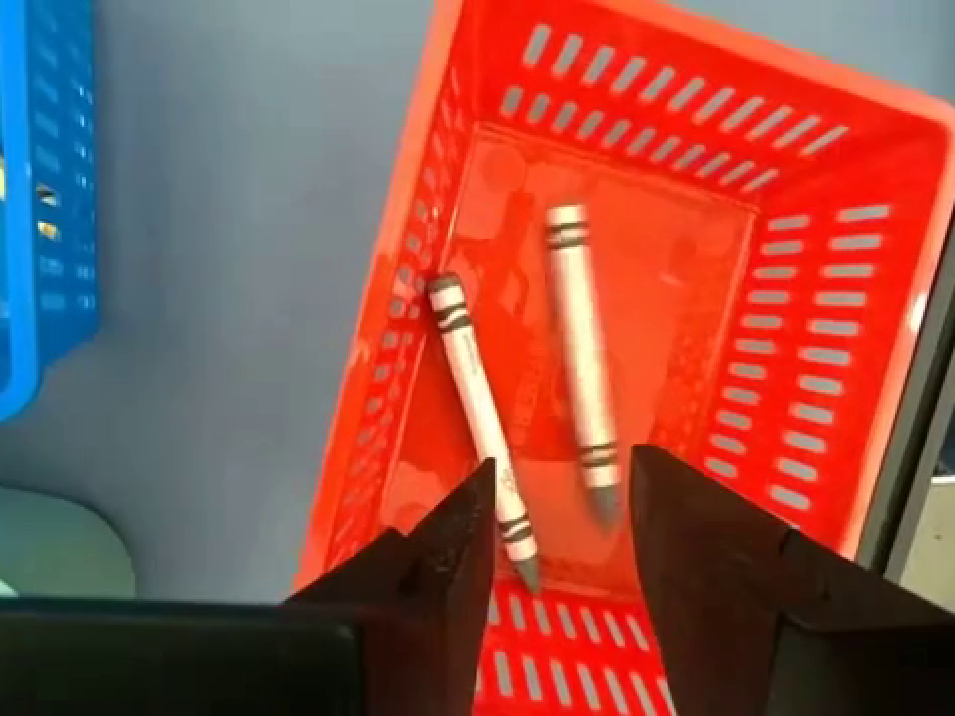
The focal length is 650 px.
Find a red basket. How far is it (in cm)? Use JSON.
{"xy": [763, 168], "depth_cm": 16.5}
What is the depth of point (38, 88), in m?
0.118
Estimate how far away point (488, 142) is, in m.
0.174
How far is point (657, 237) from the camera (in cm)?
18.3
